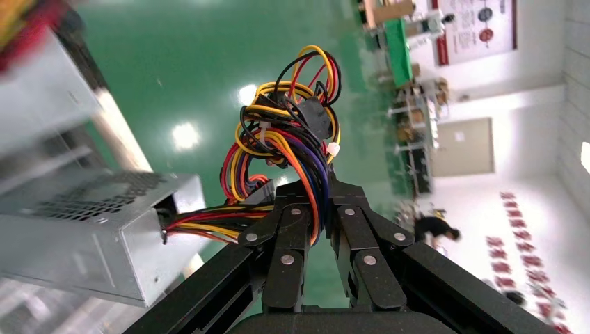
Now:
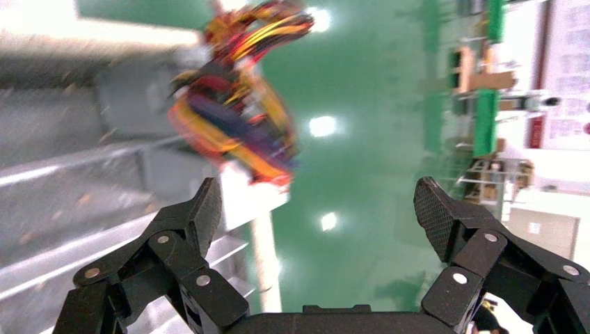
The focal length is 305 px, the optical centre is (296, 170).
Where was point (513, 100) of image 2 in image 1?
[417, 25]
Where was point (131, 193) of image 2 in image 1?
out of view
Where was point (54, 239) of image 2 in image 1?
out of view
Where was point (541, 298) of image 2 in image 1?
on the gripper
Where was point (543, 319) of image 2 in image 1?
on the gripper
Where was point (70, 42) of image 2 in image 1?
out of view
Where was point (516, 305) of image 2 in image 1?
on the gripper
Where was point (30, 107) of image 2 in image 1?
out of view
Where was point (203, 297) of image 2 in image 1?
on the gripper
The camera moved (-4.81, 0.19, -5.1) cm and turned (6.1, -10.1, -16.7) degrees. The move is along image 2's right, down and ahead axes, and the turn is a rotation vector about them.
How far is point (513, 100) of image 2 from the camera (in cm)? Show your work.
In image 1: (417, 25)
Lens distortion: small
Corrected for the turn = (417, 25) rotated by (-6.1, 10.1, 16.7) degrees = (513, 101)
Parallax in y = 101 - 100 = 1 px, too small to triangulate
Estimated depth: about 490.5 cm
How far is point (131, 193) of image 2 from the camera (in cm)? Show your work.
In image 1: out of view, so can't triangulate
Estimated depth: about 33.0 cm
